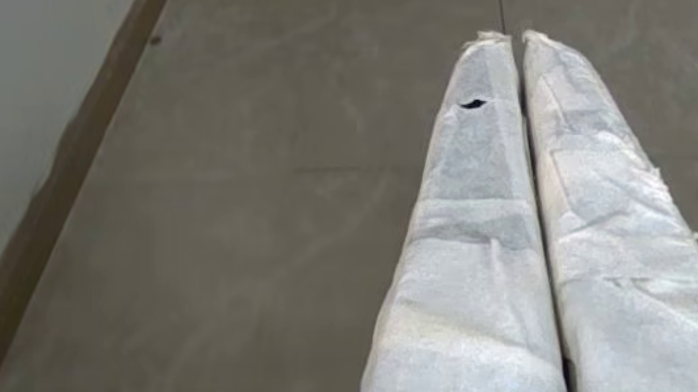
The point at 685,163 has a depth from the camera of 44 inches.
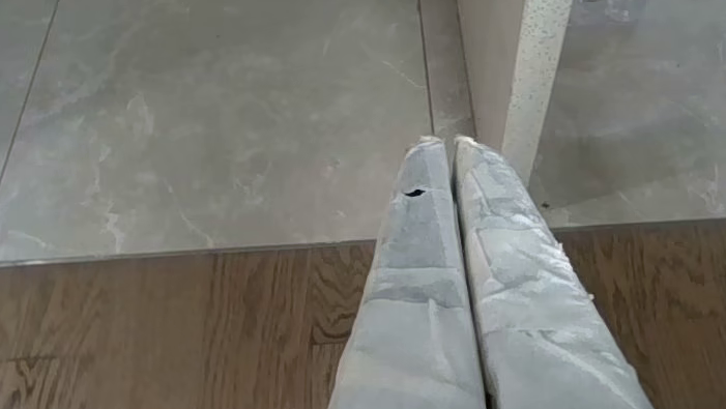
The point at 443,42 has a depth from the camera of 42 inches.
